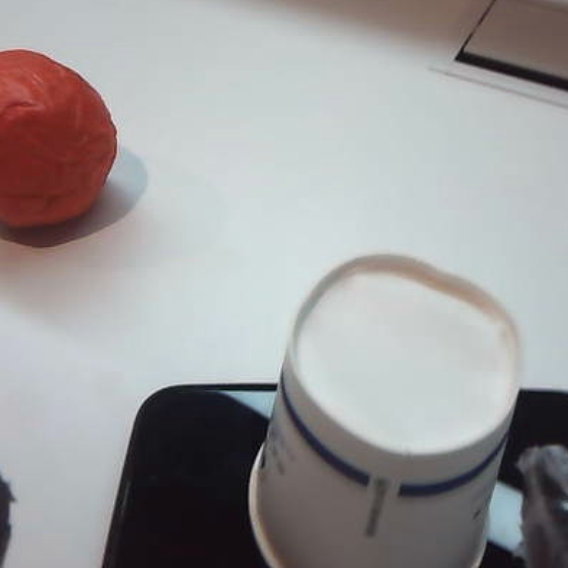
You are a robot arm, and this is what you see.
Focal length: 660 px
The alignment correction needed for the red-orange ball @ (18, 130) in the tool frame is 11.5 cm to the left and 2.2 cm down.
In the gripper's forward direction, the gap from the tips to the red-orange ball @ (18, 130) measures 17.0 cm.
